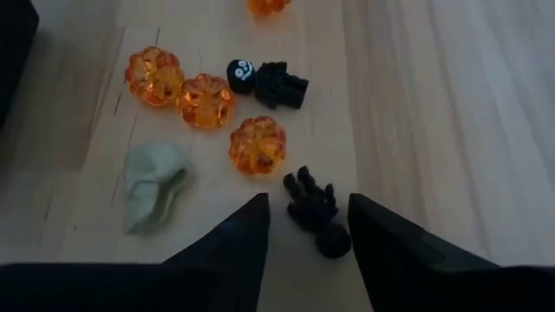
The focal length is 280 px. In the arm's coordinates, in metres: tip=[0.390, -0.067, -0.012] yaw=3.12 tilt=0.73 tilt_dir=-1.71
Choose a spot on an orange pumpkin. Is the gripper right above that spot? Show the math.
Orange pumpkin: pixel (258, 139)
Where the gripper would land: (307, 205)
Gap right in the image ≈ -0.019 m
Gap up in the image ≈ 0.022 m
Image right, in the arm's axes = (cos(yaw), sin(yaw)) = (cos(3.12), sin(3.12)) = (-1.000, 0.022)
Image up, in the arm's axes = (-sin(yaw), cos(yaw)) = (-0.022, -1.000)
Move = gap right × image right + gap up × image up = -0.019 × (-1.000, 0.022) + 0.022 × (-0.022, -1.000) = (0.019, -0.022) m
Goal = tip + move = (0.390, -0.067) + (0.019, -0.022) = (0.409, -0.089) m
Length of the move = √(0.019² + (-0.022)²) = 0.029 m
Lined up (within 0.02 m)? 0.029 ≥ 0.02, so no
